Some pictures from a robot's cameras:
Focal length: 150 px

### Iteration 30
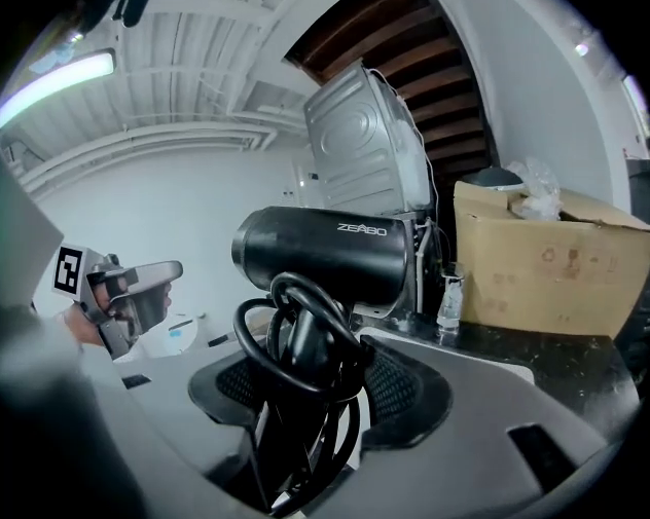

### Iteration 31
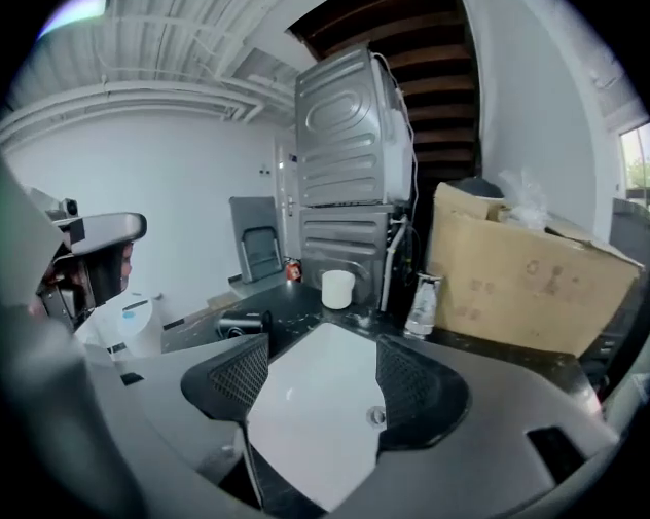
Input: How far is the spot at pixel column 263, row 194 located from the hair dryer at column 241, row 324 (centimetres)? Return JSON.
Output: {"value_cm": 206}
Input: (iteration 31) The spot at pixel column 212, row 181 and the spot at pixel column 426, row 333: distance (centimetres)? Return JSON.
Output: {"value_cm": 215}
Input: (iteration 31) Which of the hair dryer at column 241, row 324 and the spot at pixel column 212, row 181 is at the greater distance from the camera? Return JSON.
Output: {"value": "spot at pixel column 212, row 181"}
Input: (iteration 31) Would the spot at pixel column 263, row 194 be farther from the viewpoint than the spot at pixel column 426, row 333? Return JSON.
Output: {"value": true}
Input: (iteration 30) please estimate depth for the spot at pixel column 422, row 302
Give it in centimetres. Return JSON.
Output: {"value_cm": 63}
